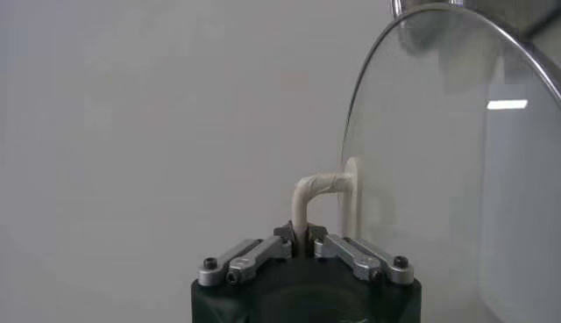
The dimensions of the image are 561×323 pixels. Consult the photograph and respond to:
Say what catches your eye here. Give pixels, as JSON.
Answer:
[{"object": "cover", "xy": [456, 166]}]

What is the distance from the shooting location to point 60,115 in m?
0.58

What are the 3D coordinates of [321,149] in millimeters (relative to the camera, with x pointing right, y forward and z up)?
(78, 572, 26)

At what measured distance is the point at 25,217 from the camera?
626 mm

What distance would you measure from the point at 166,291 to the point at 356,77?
606 millimetres

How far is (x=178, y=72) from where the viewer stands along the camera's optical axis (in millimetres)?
558

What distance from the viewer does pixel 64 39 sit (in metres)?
0.55

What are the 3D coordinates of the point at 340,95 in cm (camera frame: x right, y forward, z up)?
(11.2, 55.3, 12.9)

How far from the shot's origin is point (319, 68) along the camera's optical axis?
546 mm

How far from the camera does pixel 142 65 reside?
21.92 inches

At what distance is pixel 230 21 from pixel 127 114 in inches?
10.80

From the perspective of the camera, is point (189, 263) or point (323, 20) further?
point (189, 263)

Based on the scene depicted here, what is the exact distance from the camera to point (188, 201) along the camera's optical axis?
60.3cm

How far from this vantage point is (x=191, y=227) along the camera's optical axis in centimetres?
61.2

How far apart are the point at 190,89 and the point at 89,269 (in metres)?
0.46

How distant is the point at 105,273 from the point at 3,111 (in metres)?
0.40

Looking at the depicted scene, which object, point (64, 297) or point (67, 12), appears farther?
point (64, 297)
